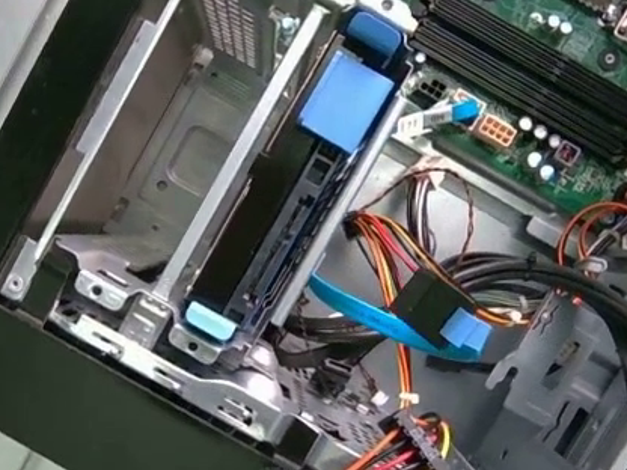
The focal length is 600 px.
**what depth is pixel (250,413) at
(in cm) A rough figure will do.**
About 18 centimeters.

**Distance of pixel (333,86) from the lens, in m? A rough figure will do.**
About 0.19 meters.

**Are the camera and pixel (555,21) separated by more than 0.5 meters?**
Nope.

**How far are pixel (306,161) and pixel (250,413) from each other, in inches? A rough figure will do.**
About 3 inches.

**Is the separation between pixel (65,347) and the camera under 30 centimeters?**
Yep.

